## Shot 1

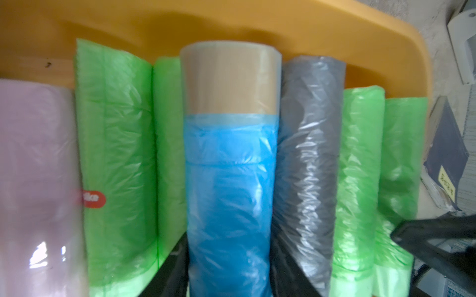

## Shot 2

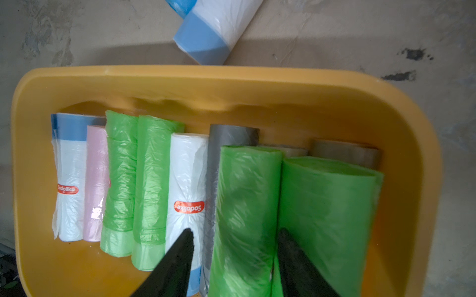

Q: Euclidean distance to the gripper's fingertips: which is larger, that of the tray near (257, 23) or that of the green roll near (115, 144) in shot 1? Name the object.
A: The tray
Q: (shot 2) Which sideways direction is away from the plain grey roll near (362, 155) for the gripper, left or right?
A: Left
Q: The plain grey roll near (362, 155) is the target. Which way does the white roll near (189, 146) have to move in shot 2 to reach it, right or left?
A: Right
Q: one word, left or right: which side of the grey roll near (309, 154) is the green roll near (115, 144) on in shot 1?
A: Left
